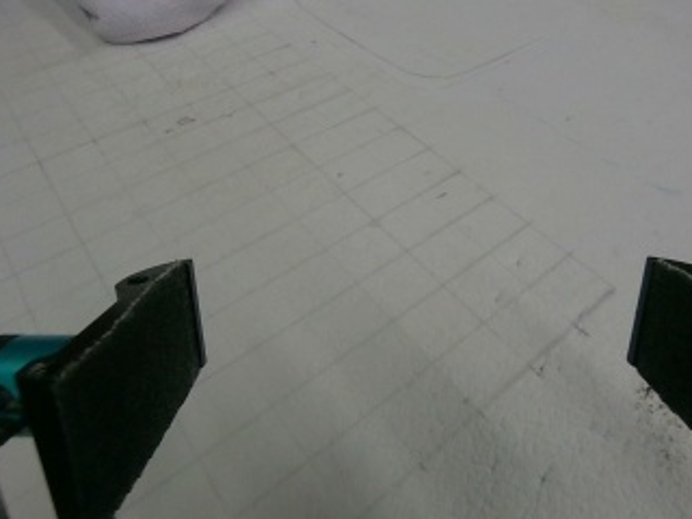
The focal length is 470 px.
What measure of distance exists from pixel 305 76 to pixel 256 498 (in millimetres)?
202

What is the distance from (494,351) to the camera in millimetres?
150

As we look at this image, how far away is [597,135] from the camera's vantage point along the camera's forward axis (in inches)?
8.59

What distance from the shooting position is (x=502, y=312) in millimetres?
159

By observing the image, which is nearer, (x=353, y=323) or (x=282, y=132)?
(x=353, y=323)

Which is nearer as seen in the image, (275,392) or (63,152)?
(275,392)

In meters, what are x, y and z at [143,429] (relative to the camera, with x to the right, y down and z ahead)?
(-0.031, 0.026, 0.073)

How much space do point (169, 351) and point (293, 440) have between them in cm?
6.4

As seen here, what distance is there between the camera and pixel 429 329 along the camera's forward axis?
15.5cm

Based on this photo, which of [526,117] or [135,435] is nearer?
[135,435]

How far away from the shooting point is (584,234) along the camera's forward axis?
180 mm

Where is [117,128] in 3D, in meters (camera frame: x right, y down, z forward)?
(-0.106, -0.061, 0.222)

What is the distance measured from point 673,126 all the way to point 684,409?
7.85 inches

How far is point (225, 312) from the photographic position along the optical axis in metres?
0.16

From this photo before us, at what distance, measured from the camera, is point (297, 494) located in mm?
125

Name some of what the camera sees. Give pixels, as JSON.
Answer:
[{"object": "towel", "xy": [152, 16]}]

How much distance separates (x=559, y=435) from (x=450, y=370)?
0.116 ft

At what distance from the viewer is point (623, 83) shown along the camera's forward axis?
0.804 feet
